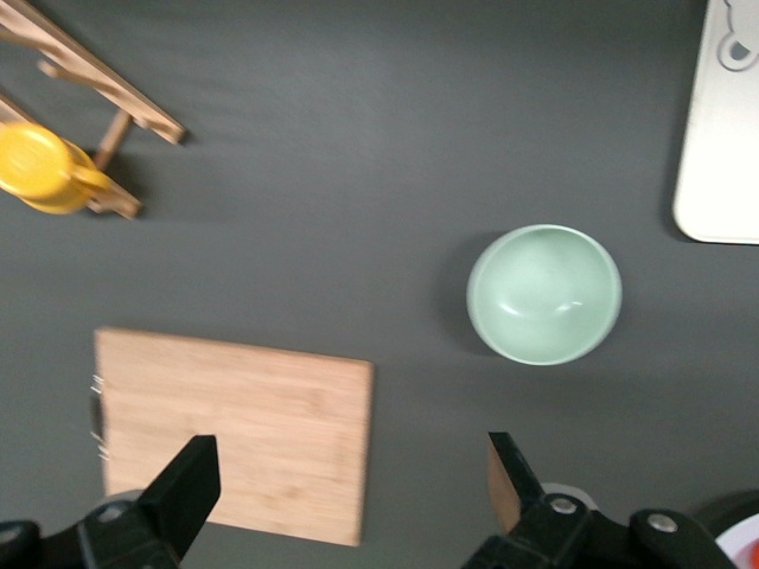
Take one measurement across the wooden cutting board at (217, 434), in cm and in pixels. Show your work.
Physical size ≈ 33.3 cm
Endpoints: (104, 419), (365, 454)
Size in pixels = sqrt((365 - 104)^2 + (454 - 419)^2) = 263 px
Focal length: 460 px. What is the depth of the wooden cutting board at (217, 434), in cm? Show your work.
Distance from the camera = focal length * physical size / size in pixels = 460 * 33.3 / 263 = 58.2 cm
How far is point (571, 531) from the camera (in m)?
0.10
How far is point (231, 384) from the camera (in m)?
0.54
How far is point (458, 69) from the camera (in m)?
0.45
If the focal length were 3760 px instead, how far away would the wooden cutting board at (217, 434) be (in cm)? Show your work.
Distance from the camera = focal length * physical size / size in pixels = 3760 * 33.3 / 263 = 476.1 cm
